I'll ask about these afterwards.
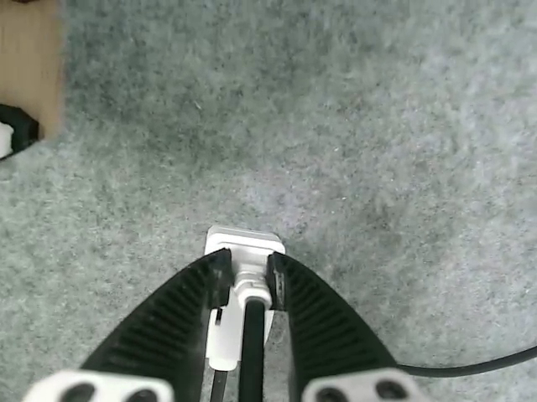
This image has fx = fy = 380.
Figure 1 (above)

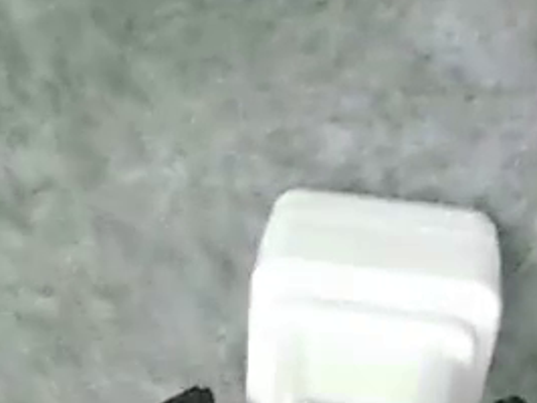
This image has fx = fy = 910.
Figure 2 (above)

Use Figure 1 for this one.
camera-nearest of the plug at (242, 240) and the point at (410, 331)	the plug at (242, 240)
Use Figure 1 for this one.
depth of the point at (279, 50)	11.0 cm
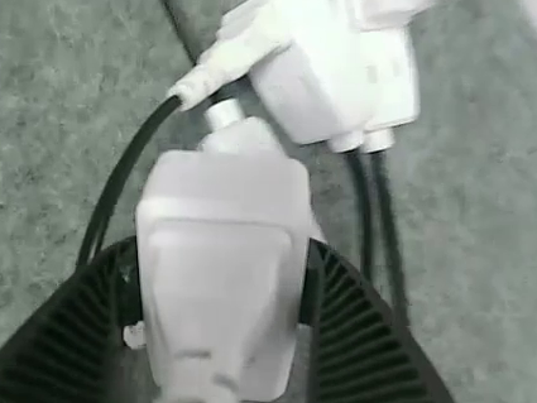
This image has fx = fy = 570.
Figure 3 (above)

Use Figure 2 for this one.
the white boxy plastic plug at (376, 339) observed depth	10.8 cm
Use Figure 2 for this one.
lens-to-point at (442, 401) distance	10.9 cm
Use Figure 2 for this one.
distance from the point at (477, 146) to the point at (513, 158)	0.5 cm
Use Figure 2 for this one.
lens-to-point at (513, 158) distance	11.4 cm
